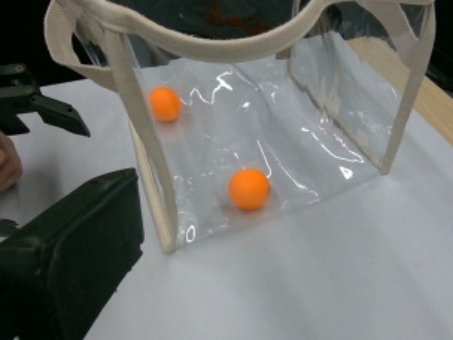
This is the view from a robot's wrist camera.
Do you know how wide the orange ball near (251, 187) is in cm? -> around 3.8 cm
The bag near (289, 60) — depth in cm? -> around 44.5 cm
